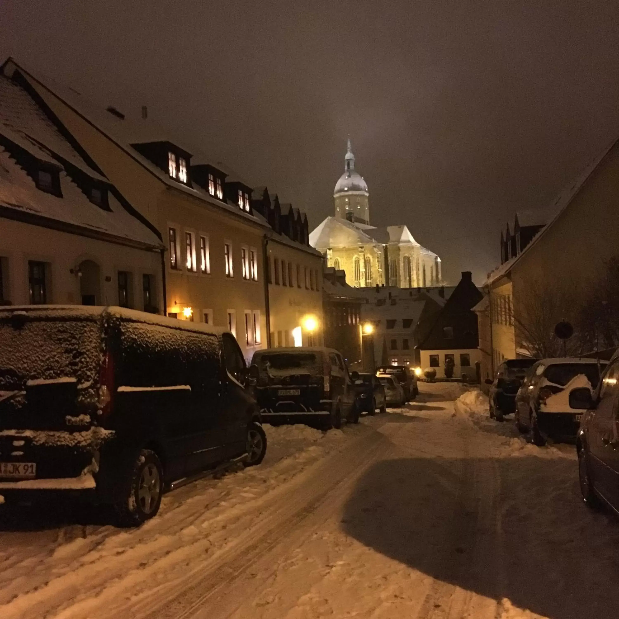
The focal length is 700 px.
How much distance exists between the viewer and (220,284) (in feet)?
94.0

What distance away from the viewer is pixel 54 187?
19.0 meters

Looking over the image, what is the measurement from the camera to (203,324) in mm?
8883

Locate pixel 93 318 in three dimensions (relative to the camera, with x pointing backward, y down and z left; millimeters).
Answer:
(-6445, 84, 1976)

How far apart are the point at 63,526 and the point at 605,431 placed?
198 inches

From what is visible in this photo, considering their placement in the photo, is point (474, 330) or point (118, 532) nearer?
point (118, 532)

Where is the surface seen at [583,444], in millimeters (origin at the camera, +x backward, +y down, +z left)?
(-7312, 1409, -2847)

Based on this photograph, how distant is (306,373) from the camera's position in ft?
46.6

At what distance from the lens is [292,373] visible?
559 inches

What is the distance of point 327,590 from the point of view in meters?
4.90

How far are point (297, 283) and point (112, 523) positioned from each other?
34662 mm

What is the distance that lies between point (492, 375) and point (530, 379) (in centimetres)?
3333

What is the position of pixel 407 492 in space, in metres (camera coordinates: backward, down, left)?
(-8.30, 2.16, -1.16)

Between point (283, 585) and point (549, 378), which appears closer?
point (283, 585)

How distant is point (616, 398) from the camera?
6.16 m

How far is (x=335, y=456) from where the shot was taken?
11.3m

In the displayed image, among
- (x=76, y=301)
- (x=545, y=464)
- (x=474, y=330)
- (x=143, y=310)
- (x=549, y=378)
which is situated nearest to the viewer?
(x=545, y=464)

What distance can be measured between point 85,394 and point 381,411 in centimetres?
1972

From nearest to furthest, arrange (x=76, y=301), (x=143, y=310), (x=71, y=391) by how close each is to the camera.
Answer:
(x=71, y=391) < (x=76, y=301) < (x=143, y=310)

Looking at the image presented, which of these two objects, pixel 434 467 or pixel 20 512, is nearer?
pixel 20 512

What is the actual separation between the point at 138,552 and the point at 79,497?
30.5 inches

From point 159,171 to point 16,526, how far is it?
774 inches

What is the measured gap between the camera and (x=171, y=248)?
24703 millimetres
